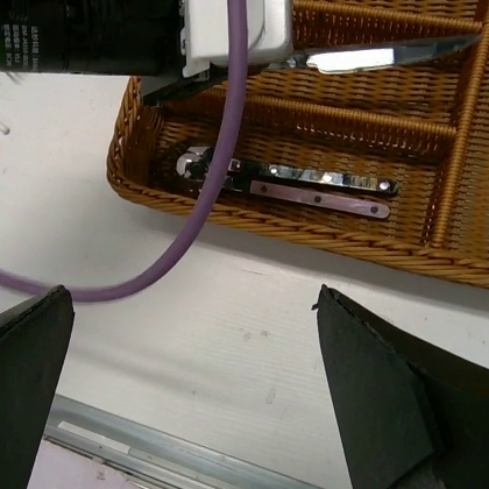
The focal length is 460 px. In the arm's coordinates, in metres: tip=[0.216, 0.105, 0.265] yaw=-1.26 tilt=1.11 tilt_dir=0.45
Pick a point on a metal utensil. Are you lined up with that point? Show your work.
Metal utensil: at (306, 178)
Going straight down, the gripper lands at: (287, 324)
Error right in the image ~ 0.022 m
Error up in the image ~ 0.120 m
Image right, in the arm's axes = (cos(yaw), sin(yaw)) = (cos(-1.26), sin(-1.26)) = (0.306, -0.952)
Image up, in the arm's axes = (-sin(yaw), cos(yaw)) = (0.952, 0.306)
Move = error right * image right + error up * image up = 0.022 * (0.306, -0.952) + 0.120 * (0.952, 0.306) = (0.121, 0.016) m
New position = tip + move = (0.216, 0.105) + (0.121, 0.016) = (0.337, 0.121) m
Length of the move = sqrt(0.121**2 + 0.016**2) = 0.122 m
Lined up (within 0.02 m)? 0.122 >= 0.02, so no
